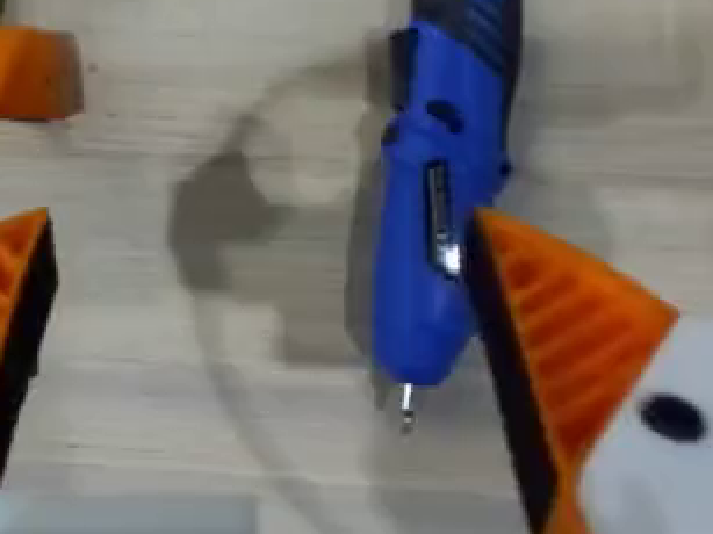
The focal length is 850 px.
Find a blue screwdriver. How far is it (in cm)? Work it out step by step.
Position in the image: (442, 154)
Edges: (382, 158), (510, 169)
Span in the image = √((510 − 382)² + (169 − 158)²) = 128 px
Actual span ≈ 5.4 cm
Depth = focal length × actual span ÷ span in the image = 850 × 5.4 ÷ 128 = 35.9 cm
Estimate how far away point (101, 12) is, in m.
0.393
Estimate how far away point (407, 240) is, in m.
0.350
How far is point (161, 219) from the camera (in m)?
0.398
